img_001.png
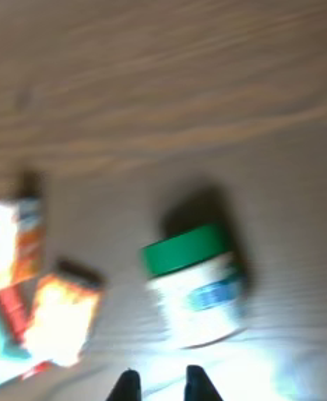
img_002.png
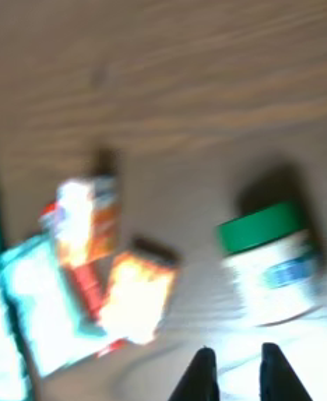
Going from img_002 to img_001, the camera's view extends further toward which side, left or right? right
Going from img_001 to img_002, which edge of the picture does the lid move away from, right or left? left
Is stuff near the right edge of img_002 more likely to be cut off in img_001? no
